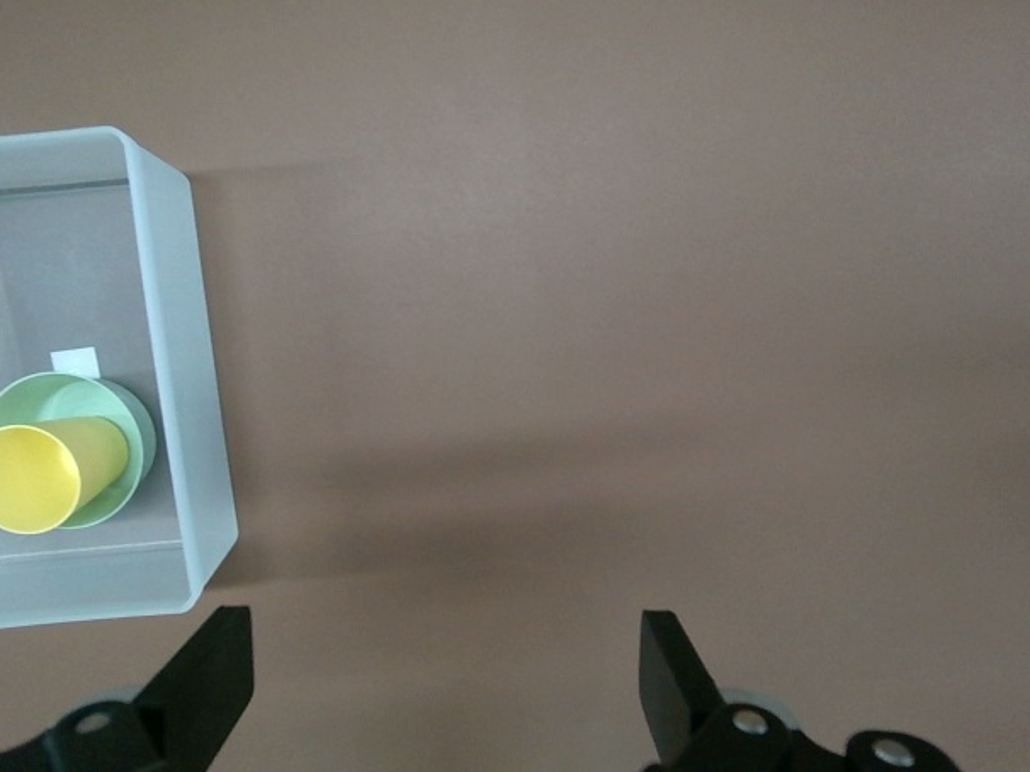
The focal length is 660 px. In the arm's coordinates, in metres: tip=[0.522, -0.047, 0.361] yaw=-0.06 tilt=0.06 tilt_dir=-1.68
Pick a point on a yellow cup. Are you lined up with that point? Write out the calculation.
Yellow cup: at (31, 473)
Going straight down, the gripper lands at: (480, 382)
Offset right in the image ≈ -0.310 m
Offset up in the image ≈ -0.043 m
Image right, in the arm's axes = (cos(yaw), sin(yaw)) = (cos(-0.06), sin(-0.06)) = (0.998, -0.060)
Image up, in the arm's axes = (-sin(yaw), cos(yaw)) = (0.060, 0.998)
Move = offset right × image right + offset up × image up = -0.310 × (0.998, -0.060) + (-0.043) × (0.060, 0.998) = (-0.312, -0.024) m
New position = tip + move = (0.522, -0.047) + (-0.312, -0.024) = (0.210, -0.071) m
Length of the move = √((-0.312)² + (-0.024)²) = 0.313 m
Lined up (within 0.02 m)? 0.313 ≥ 0.02, so no
